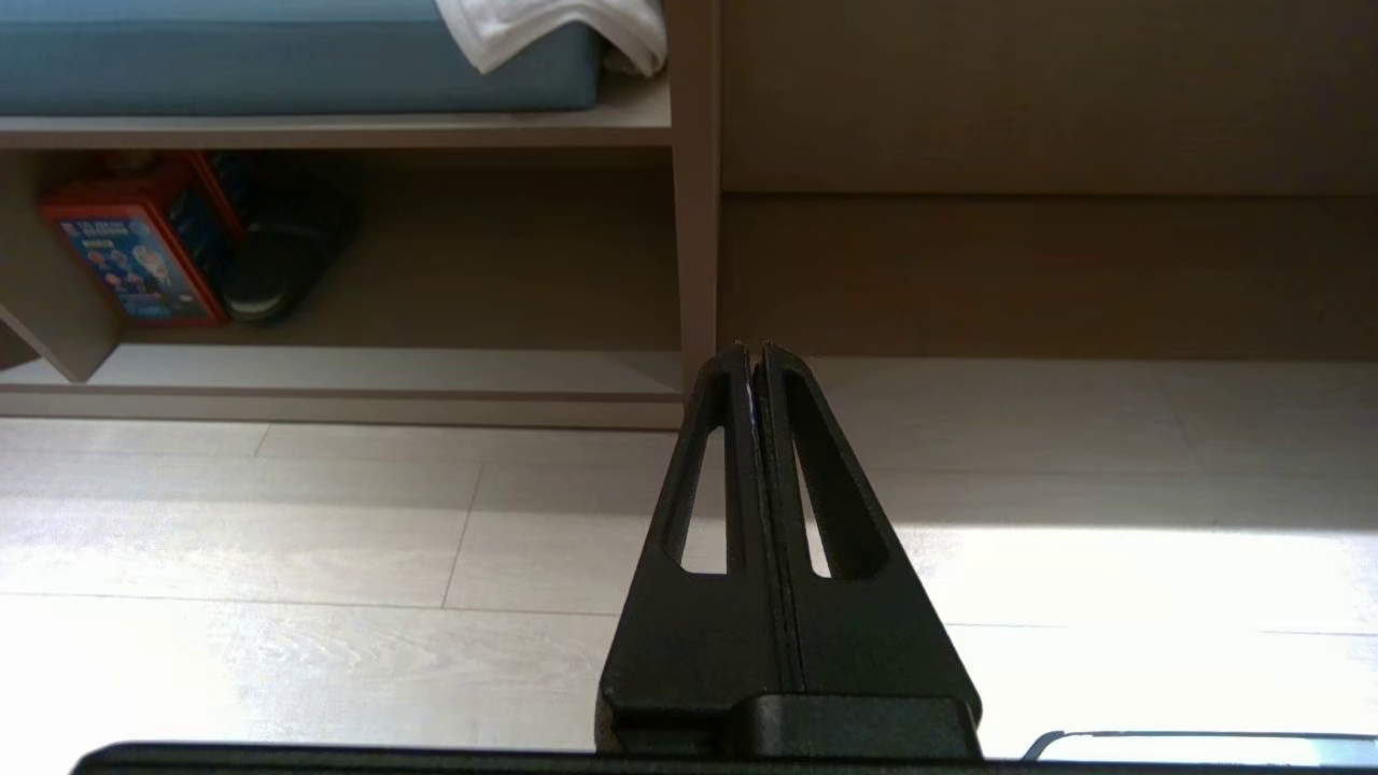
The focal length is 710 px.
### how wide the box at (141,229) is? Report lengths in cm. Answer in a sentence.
The box at (141,229) has a width of 17.1 cm.

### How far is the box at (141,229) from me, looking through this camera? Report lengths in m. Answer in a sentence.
The distance between the lens and the box at (141,229) is 0.851 m.

